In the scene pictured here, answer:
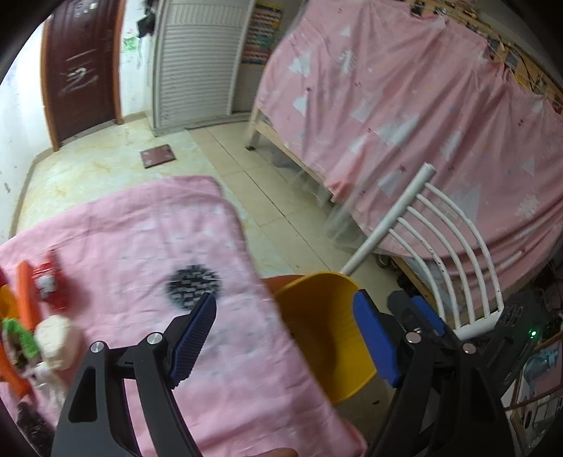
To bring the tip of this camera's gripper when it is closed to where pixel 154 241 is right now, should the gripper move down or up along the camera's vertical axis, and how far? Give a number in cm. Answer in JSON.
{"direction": "up", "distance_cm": 3.3}

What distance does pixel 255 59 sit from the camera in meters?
1.52

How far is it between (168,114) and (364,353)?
208.2cm

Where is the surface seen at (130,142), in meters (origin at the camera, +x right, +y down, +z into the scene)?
(-1.359, -0.867, 1.430)

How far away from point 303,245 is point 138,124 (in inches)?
80.67

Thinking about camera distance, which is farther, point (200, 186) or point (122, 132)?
point (122, 132)

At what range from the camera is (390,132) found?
2.815 feet

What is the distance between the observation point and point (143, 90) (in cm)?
144.9

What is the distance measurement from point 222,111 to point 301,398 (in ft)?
7.36

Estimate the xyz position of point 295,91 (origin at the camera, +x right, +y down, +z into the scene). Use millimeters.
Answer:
(75, -929, 1120)

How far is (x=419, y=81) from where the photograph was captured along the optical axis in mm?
663

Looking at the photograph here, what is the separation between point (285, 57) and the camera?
105.7cm

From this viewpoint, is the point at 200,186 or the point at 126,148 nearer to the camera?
the point at 200,186

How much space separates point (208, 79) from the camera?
55.74 inches

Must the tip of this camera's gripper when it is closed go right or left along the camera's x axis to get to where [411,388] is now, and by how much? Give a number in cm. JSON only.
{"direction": "right", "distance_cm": 4.0}

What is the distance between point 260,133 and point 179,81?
34.37 inches

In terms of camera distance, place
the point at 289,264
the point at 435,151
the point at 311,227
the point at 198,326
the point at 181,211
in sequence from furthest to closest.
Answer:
the point at 311,227 > the point at 289,264 > the point at 435,151 > the point at 181,211 > the point at 198,326

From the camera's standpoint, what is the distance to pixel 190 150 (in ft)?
5.01

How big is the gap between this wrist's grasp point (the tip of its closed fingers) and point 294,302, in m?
0.30

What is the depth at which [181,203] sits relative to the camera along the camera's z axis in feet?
0.79

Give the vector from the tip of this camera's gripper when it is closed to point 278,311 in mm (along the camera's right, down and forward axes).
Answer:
(-4, 38, 78)

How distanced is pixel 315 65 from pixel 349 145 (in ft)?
1.80

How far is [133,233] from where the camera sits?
201mm

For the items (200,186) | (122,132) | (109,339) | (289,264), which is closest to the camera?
(109,339)

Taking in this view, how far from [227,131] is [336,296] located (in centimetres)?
191.1

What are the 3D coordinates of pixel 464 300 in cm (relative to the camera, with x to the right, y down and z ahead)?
(96.9, 32.3, 81.8)
